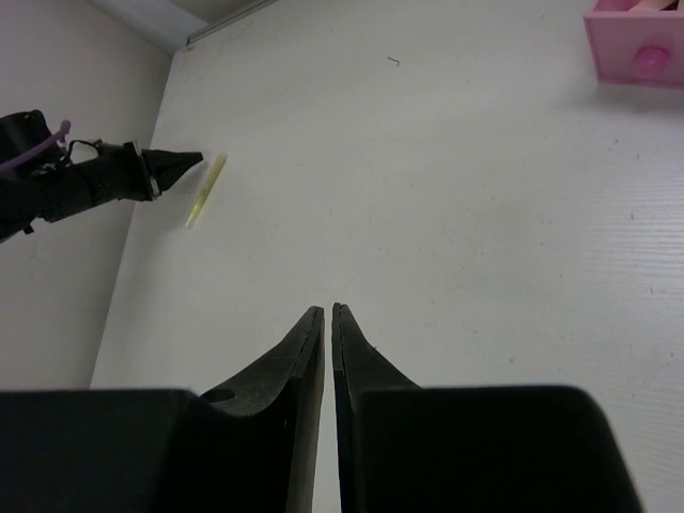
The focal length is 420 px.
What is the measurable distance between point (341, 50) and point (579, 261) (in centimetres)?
36.9

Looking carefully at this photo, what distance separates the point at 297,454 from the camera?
0.062m

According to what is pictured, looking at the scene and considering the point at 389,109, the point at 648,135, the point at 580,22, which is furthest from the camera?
the point at 389,109

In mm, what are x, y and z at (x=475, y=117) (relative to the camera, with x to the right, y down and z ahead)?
(118, -128, 377)

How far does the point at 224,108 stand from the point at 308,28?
0.565 ft

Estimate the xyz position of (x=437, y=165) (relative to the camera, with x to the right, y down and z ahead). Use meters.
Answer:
(0.086, -0.087, 0.389)

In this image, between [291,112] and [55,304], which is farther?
[55,304]

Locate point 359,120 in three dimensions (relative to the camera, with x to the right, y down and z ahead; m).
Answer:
(0.017, -0.152, 0.461)

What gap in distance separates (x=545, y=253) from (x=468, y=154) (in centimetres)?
11.3

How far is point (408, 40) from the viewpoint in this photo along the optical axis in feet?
1.461

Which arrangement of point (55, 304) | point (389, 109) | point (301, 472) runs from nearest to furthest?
point (301, 472)
point (389, 109)
point (55, 304)

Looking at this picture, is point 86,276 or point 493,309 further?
point 86,276

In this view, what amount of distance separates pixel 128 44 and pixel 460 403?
967mm

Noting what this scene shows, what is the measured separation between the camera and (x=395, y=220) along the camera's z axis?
0.403 metres

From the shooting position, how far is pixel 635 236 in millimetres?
283

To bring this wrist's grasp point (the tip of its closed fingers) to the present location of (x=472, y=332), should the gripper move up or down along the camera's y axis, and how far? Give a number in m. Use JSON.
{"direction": "down", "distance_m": 0.039}

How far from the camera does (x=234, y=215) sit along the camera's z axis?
55.6 centimetres

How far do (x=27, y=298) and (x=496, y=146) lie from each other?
716 millimetres

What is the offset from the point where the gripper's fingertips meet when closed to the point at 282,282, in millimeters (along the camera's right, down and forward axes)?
(-63, 7, 325)

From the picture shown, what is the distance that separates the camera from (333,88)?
19.61 inches

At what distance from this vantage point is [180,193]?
25.63 inches

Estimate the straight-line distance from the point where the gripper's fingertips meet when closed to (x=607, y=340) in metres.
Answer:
0.226

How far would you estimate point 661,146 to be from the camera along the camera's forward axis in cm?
28.6

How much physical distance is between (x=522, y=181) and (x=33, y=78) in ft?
2.494

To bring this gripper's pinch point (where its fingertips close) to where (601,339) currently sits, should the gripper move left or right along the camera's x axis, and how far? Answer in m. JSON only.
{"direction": "right", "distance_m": 0.178}

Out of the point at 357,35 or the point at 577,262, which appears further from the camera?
the point at 357,35

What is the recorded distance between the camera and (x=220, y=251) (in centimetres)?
55.6
